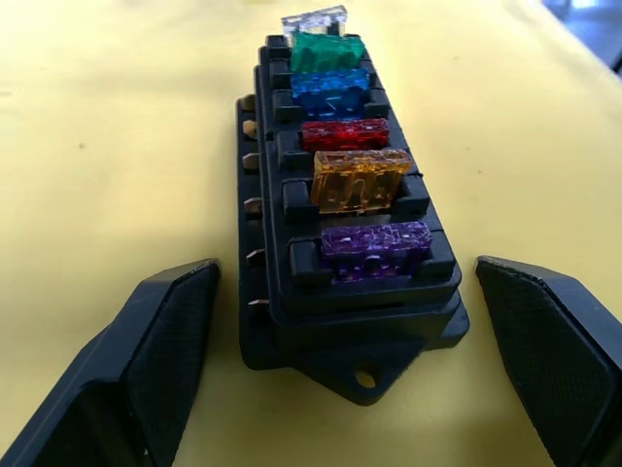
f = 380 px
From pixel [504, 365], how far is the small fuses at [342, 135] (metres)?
0.069 m
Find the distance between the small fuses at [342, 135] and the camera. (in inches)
About 3.8 in from the camera.
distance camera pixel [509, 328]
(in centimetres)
Estimated at 8.5 cm.
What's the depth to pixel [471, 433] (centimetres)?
Approximately 8.3 cm.
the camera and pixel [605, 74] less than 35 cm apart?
Yes
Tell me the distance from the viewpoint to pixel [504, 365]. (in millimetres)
Roughly 92 mm.
